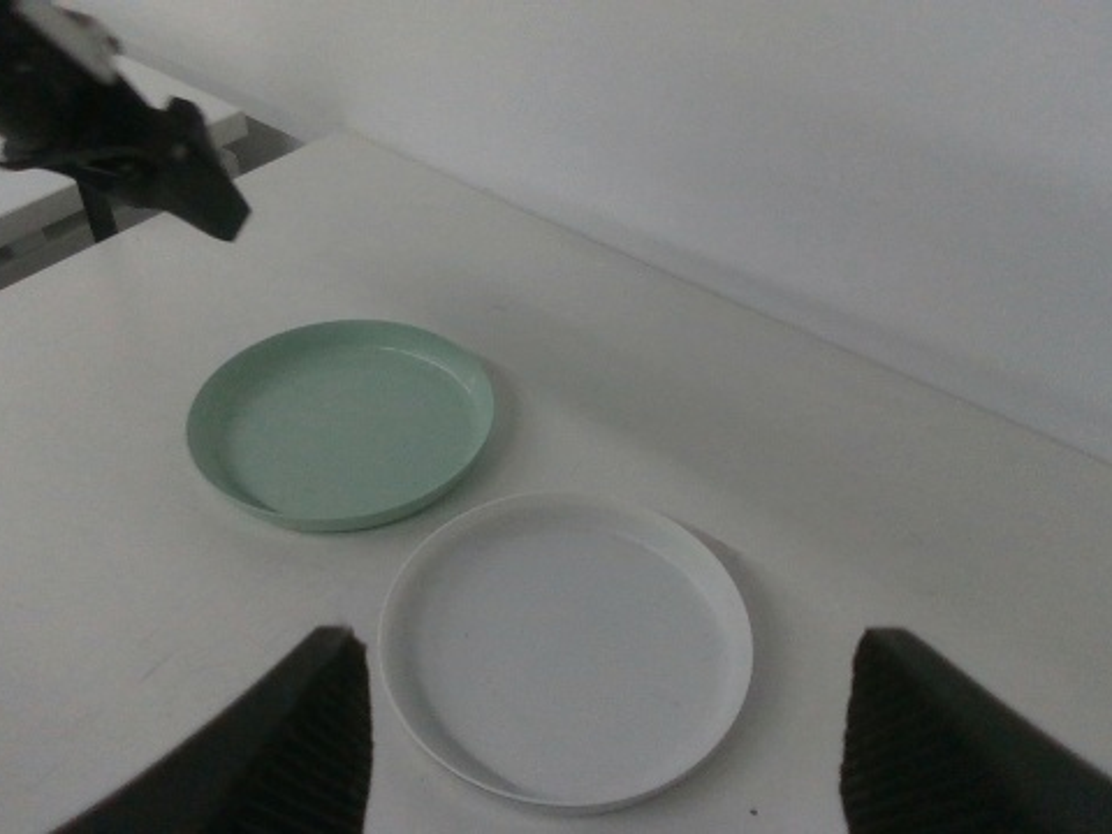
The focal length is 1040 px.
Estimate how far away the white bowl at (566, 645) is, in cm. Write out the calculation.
Real size ~ 18.9 cm
Edges: (384, 614), (748, 695)
Size in the image = sqrt((748 - 384)**2 + (695 - 614)**2) = 373 px
Depth = focal length * real size / size in the image = 1040 * 18.9 / 373 = 52.7 cm
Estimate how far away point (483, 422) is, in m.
0.649
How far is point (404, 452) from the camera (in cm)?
64.1
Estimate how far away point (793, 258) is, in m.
0.717
